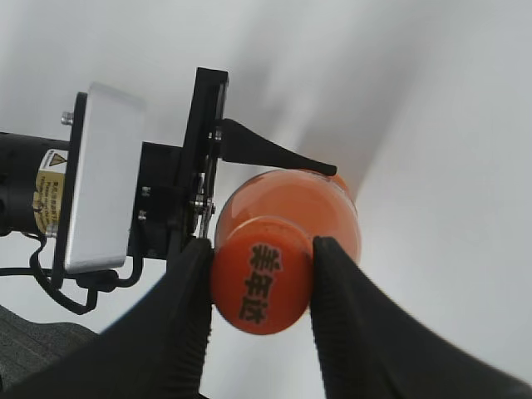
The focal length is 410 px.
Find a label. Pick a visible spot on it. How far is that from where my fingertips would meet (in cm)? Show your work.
Where the fingertips would meet: at (263, 269), depth ≈ 12.1 cm
Label: at (46, 195), depth ≈ 21.4 cm
Forward = object depth − fingertip depth = 21.4 − 12.1 = 9.3 cm
Right of the fingertips ≈ -11.4 cm
Down from the fingertips ≈ -1.9 cm
Distance = √(forward² + right² + down²) = √(9.3² + (-11.4)² + (-1.9)²) = 14.8 cm
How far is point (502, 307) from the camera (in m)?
0.316
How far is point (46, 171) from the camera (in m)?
0.216
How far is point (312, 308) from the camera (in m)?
0.112
